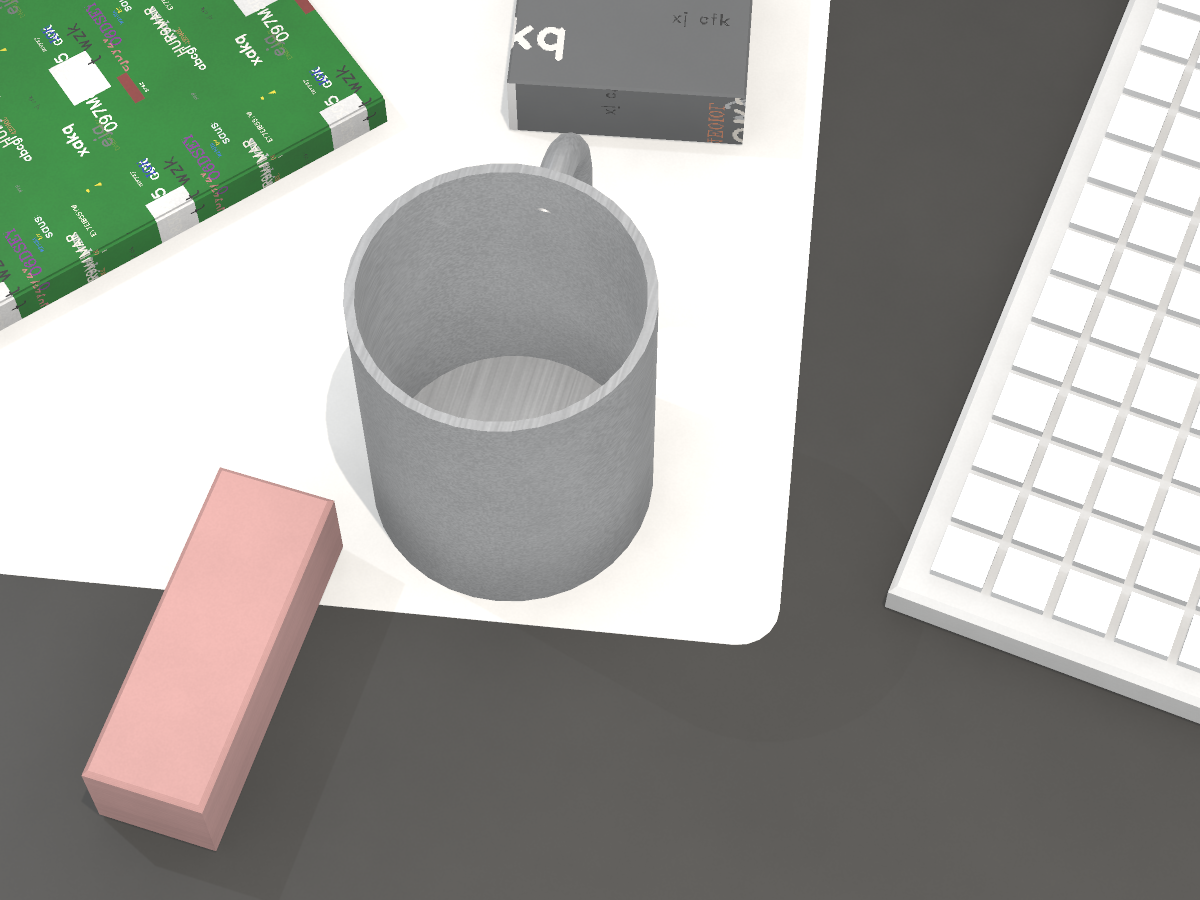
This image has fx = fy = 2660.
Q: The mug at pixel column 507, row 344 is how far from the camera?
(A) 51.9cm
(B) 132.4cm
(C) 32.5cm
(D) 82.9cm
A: (D) 82.9cm
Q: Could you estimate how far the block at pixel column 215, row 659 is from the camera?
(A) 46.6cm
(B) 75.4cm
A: (B) 75.4cm
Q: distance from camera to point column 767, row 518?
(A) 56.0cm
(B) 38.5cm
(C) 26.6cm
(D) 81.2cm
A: (D) 81.2cm
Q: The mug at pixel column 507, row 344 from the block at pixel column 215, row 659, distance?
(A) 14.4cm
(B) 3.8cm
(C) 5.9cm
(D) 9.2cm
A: (A) 14.4cm
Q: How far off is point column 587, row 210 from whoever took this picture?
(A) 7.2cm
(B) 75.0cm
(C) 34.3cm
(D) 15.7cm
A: (B) 75.0cm
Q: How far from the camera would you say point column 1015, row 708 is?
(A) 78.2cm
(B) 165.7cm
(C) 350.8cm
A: (A) 78.2cm
